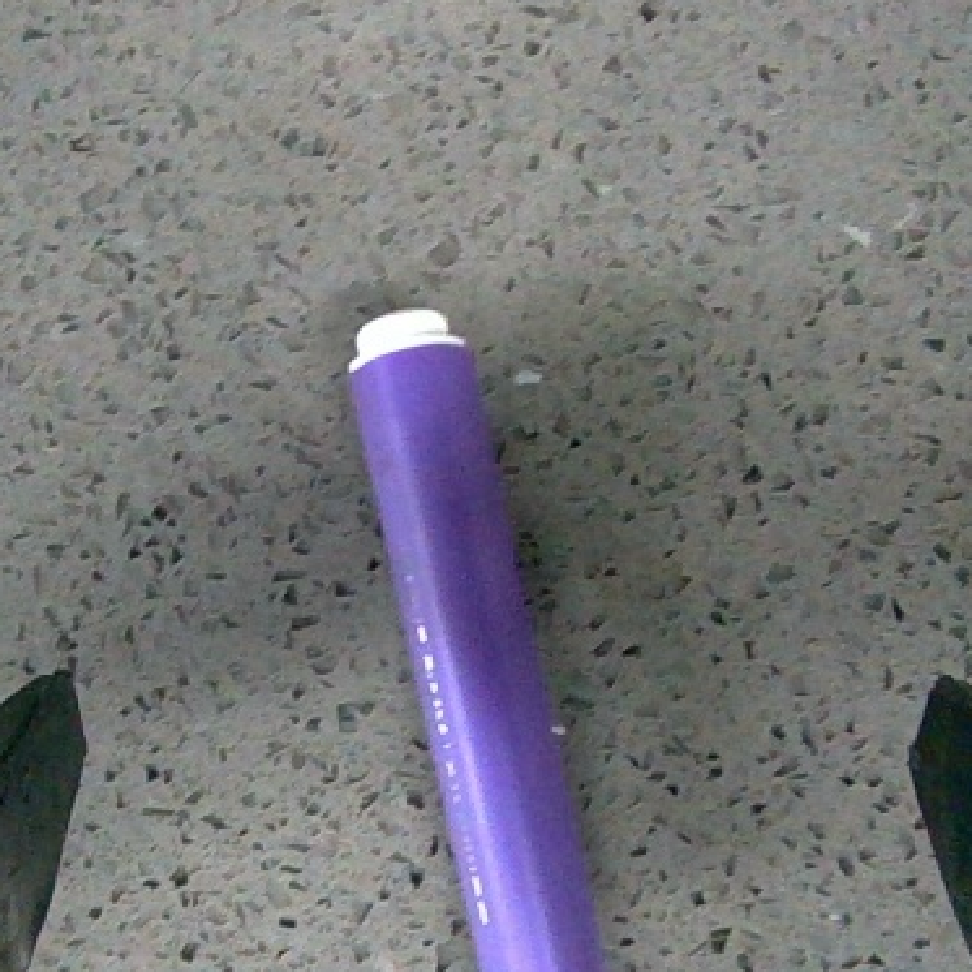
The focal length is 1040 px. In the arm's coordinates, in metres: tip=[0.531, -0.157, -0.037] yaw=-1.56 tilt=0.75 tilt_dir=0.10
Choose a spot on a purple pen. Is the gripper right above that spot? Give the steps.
Purple pen: pixel (449, 535)
Going straight down, the gripper lands at: (478, 720)
Gap right in the picture ≈ -0.004 m
Gap up in the picture ≈ 0.022 m
Picture right, in the arm's axes = (cos(yaw), sin(yaw)) = (cos(-1.56), sin(-1.56)) = (0.011, -1.000)
Picture up, in the arm's axes = (-sin(yaw), cos(yaw)) = (1.000, 0.011)
Move = gap right · picture right + gap up · picture up = -0.004 · (0.011, -1.000) + 0.022 · (1.000, 0.011) = (0.022, 0.004) m
Target = tip + move = (0.531, -0.157) + (0.022, 0.004) = (0.553, -0.153) m
Length of the move = √(0.022² + 0.004²) = 0.022 m
Lined up (within 0.02 m)? 0.022 ≥ 0.02, so no
